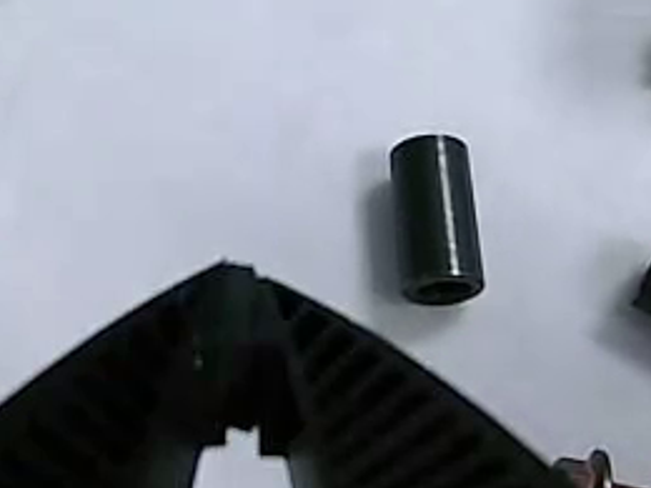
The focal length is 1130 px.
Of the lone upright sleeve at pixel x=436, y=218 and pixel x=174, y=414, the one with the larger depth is the lone upright sleeve at pixel x=436, y=218.
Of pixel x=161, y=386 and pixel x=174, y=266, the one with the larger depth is pixel x=174, y=266.
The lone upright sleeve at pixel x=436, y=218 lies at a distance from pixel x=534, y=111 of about 4.6 centimetres.
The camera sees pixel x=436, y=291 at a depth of 25.2 centimetres.
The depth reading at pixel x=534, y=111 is 27.4 centimetres.
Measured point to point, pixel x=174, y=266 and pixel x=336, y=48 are 7.1 centimetres apart.
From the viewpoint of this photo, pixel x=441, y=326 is 25.2 centimetres away.
